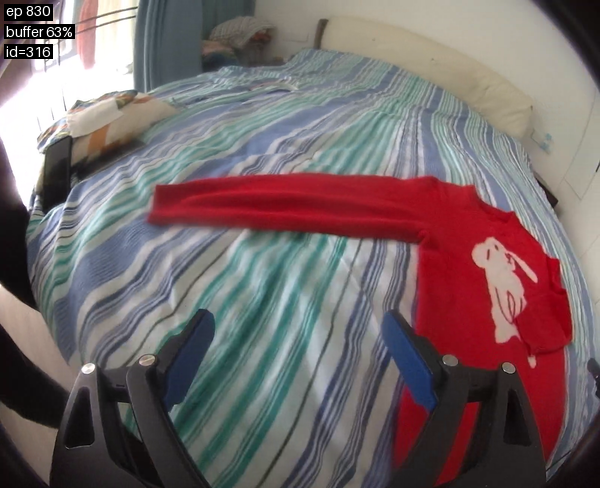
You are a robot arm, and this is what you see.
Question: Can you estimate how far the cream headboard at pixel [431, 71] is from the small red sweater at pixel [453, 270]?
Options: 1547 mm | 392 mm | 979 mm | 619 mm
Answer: 1547 mm

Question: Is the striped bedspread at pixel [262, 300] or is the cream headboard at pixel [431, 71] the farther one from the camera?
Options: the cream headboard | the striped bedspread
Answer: the cream headboard

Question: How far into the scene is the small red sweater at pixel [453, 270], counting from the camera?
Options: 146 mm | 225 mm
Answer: 225 mm

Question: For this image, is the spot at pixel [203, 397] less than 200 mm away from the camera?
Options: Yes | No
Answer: Yes

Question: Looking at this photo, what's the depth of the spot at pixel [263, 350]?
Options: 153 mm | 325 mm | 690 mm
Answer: 153 mm

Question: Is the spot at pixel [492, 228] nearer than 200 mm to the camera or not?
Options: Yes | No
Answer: No

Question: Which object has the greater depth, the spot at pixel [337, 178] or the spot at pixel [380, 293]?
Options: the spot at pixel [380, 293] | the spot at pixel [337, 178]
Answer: the spot at pixel [337, 178]

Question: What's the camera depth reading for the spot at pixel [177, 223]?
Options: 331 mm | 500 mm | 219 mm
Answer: 219 mm

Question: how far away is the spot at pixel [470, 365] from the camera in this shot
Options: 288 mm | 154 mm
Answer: 154 mm

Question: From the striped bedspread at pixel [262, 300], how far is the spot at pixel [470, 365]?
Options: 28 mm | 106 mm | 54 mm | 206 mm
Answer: 206 mm

